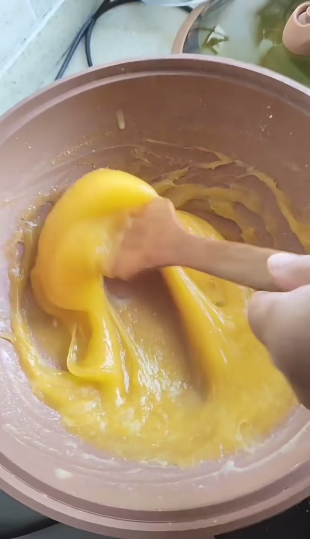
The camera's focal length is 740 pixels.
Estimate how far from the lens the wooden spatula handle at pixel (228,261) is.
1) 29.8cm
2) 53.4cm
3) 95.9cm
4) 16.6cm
2)
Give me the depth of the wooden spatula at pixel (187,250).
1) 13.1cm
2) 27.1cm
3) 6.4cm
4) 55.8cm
4)
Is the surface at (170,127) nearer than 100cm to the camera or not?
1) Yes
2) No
1)
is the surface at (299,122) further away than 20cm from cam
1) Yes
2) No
1)
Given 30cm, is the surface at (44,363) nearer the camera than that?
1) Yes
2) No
2)
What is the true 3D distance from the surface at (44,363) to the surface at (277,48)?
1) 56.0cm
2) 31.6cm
2)
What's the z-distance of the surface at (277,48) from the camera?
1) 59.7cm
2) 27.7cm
1)
